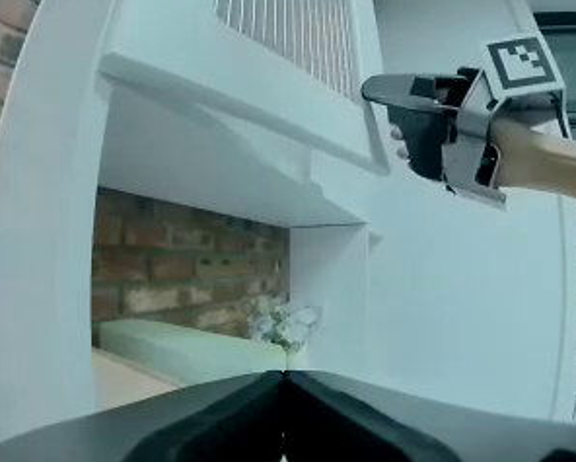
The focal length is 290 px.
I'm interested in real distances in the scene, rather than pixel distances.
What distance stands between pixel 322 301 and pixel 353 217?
0.837 feet

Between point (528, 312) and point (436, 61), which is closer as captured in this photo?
point (528, 312)

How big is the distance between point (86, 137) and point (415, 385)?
4.310 ft

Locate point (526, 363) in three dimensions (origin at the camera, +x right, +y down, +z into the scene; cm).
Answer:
(95.2, 53.0, 93.7)

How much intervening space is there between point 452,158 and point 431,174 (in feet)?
0.17

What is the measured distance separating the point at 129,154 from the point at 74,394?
21.4 centimetres

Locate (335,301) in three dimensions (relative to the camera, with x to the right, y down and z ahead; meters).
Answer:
(0.126, 0.185, 0.760)

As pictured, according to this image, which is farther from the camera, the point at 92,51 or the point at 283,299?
the point at 283,299

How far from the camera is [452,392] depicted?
1.02 metres

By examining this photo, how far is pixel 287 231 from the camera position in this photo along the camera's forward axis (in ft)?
2.88

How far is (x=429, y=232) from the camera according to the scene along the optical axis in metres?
1.14

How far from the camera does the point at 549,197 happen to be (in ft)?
3.20

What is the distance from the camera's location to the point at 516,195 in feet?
3.37

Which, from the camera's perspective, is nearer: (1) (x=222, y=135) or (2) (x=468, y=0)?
(1) (x=222, y=135)

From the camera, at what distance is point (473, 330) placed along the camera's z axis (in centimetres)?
102.5

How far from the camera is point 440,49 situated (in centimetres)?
120.5

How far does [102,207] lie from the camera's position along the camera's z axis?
41.8 cm
